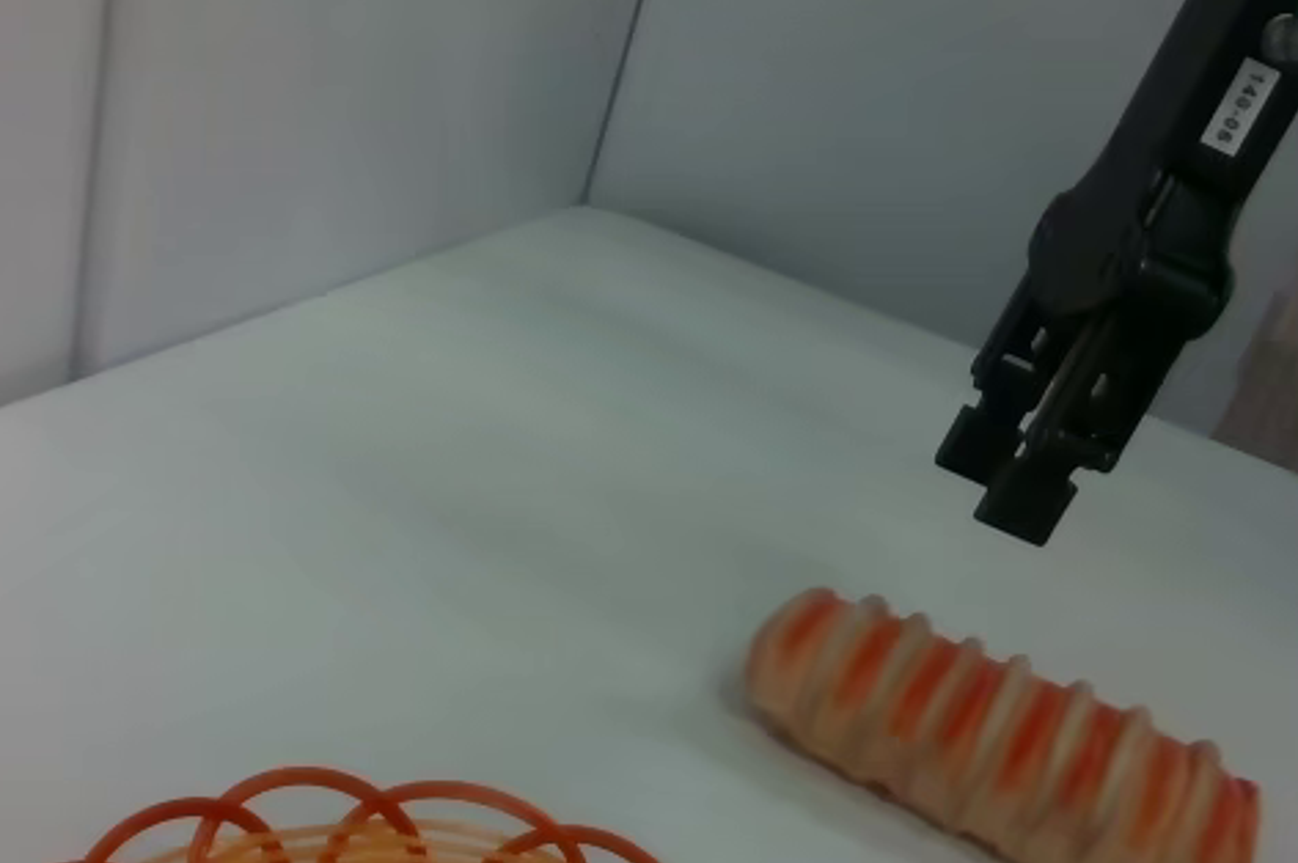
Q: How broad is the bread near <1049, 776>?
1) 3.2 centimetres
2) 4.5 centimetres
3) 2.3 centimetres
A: 2)
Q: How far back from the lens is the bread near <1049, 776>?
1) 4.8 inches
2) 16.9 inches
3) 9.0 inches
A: 2)
